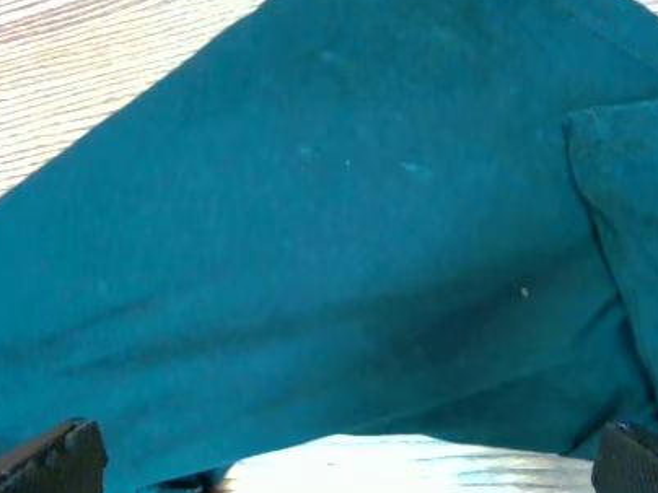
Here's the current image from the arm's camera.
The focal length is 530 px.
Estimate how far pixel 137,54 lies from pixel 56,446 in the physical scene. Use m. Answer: Estimated: 0.246 meters.
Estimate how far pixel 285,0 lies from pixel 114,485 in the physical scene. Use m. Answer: Estimated: 0.263 meters.
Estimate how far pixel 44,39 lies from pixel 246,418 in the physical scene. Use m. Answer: Estimated: 0.231 meters.
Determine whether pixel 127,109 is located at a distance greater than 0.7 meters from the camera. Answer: no
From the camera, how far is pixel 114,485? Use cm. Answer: It's 27.7 centimeters away.
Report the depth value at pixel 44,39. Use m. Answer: I'd say 0.294 meters.
